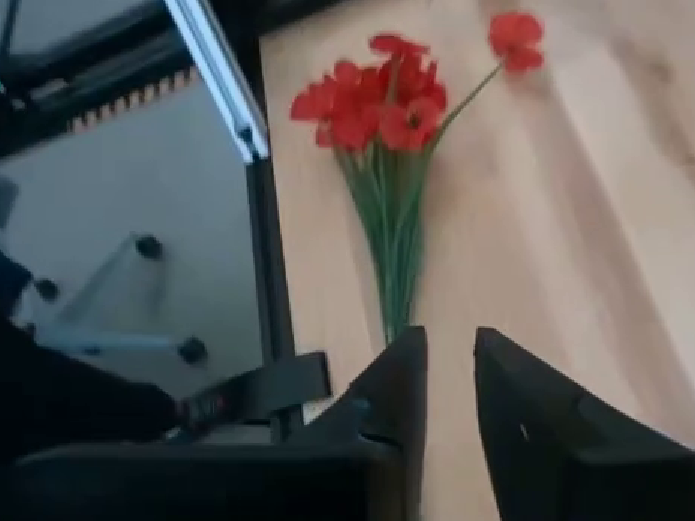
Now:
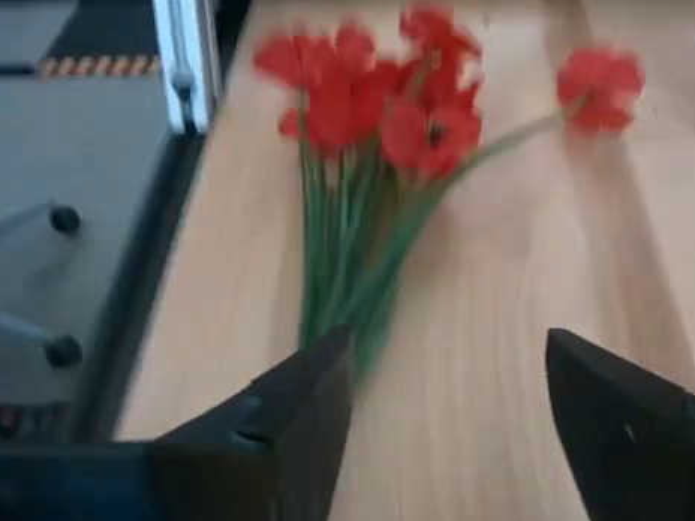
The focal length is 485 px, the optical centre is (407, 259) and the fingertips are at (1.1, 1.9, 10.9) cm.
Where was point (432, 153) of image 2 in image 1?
[416, 132]
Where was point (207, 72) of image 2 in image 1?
[254, 116]
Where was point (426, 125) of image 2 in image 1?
[407, 116]
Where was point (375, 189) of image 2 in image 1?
[388, 164]
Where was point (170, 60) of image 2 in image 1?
[228, 117]
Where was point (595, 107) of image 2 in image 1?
[517, 54]
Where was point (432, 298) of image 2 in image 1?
[445, 224]
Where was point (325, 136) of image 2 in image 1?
[348, 142]
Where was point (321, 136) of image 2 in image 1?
[345, 142]
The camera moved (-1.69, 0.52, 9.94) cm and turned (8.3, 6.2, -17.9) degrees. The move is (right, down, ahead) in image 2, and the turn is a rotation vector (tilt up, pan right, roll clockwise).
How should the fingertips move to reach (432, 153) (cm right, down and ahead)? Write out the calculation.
Match in image 1: (416, 132)
Lens distortion: small
Corrected for the turn = (416, 132) rotated by (-8.3, -6.2, 17.9) degrees = (392, 204)
Parallax in y = 204 − 153 = 51 px
Pixels from centre = 204 − 259 = -55 px
Depth = (focal length × move down − pixels from centre × move ahead) / parallax = (485 × 0.52 − (-55) × 9.94) / 51 = (252.2 − (-546.7)) / 51 = 798.9 / 51 = 15.7 cm
Right of the camera = (x − centre x) × depth / focal length = (432 − 407) × 15.7 / 485 = 0.8 cm
Down from the camera = (y − centre y) × depth / focal length = (153 − 259) × 15.7 / 485 = -3.4 cm
Offset = (right, down, depth) − fingertips = (0.8, -3.4, 15.7) − (1.1, 1.9, 10.9) = (-0.3, -5.3, 4.8) cm
Between the fingers? no
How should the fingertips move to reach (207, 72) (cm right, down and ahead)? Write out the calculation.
Match in image 1: (254, 116)
Lens distortion: small
Corrected for the turn = (254, 116) rotated by (-8.3, -6.2, 17.9) degrees = (243, 138)
Parallax in y = 138 − 72 = 66 px
Pixels from centre = 138 − 259 = -121 px
Depth = (focal length × move down − pixels from centre × move ahead) / parallax = (485 × 0.52 − (-121) × 9.94) / 66 = (252.2 − (-1202.74)) / 66 = 1454.94 / 66 = 22.0 cm
Right of the camera = (x − centre x) × depth / focal length = (207 − 407) × 22.0 / 485 = -9.1 cm
Down from the camera = (y − centre y) × depth / focal length = (72 − 259) × 22.0 / 485 = -8.5 cm
Offset = (right, down, depth) − fingertips = (-9.1, -8.5, 22.0) − (1.1, 1.9, 10.9) = (-10.2, -10.4, 11.1) cm
Between the fingers? no
